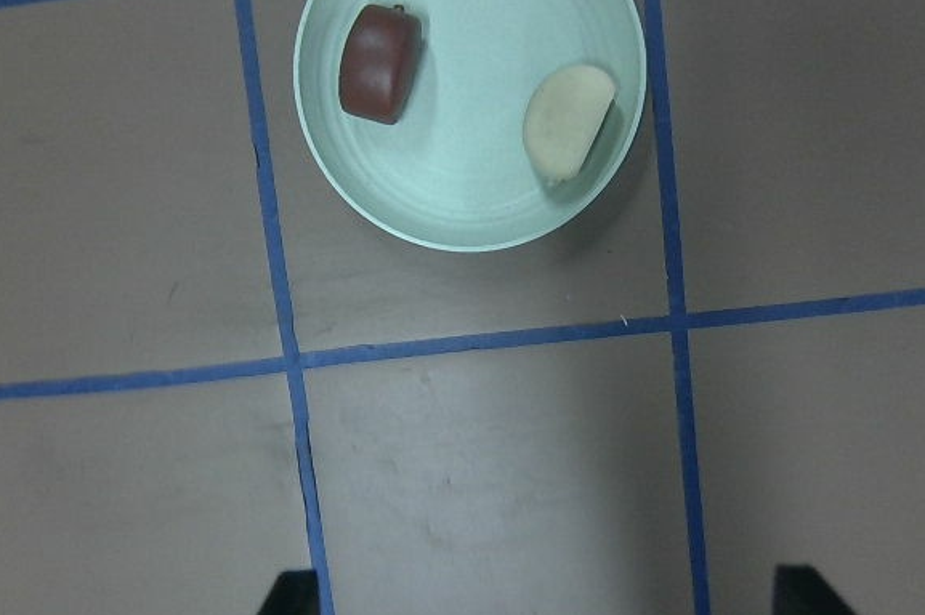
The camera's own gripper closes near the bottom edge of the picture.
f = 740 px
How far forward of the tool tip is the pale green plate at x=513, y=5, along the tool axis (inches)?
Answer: 12 in.
